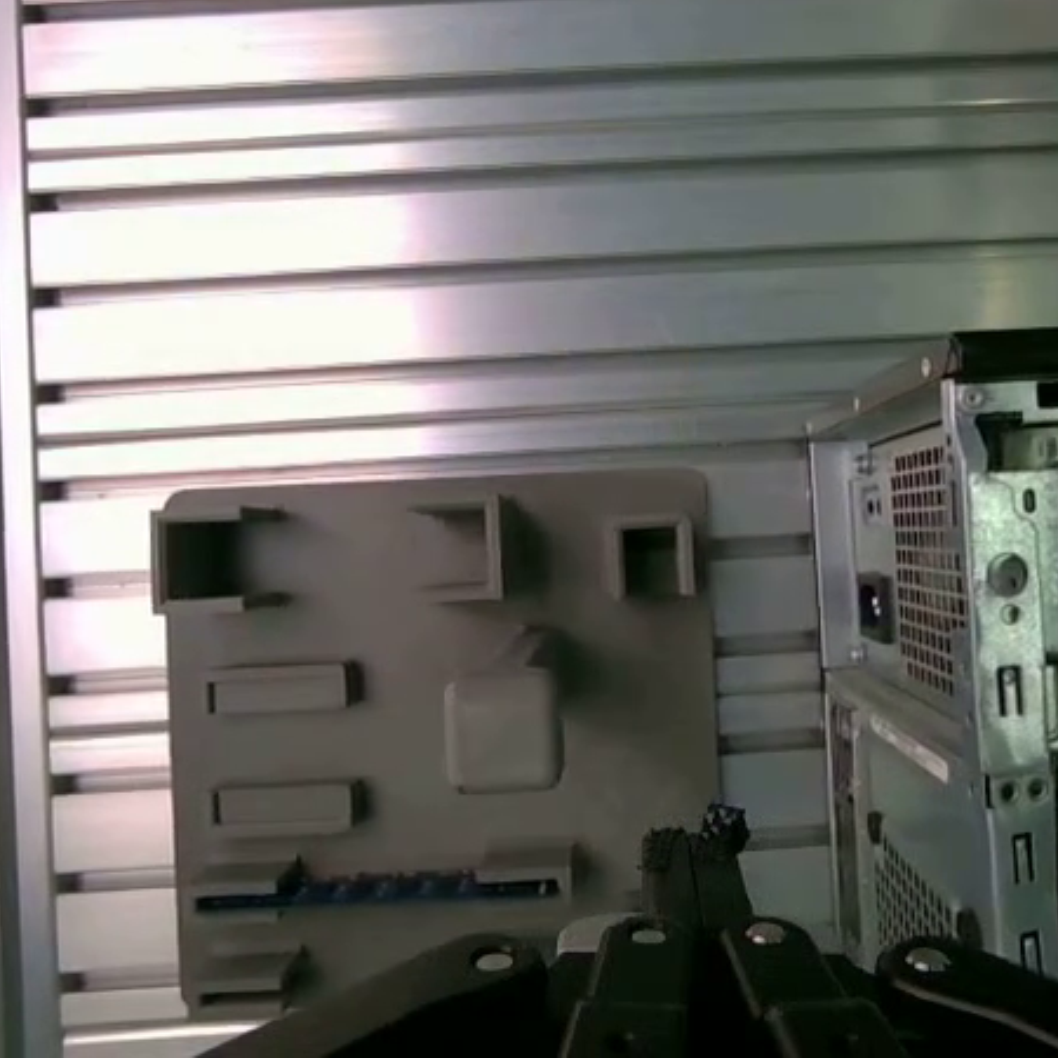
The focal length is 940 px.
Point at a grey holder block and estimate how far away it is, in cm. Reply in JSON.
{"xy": [504, 730], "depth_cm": 23.5}
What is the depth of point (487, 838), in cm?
37.0
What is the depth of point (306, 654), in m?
0.371
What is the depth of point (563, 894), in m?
0.347
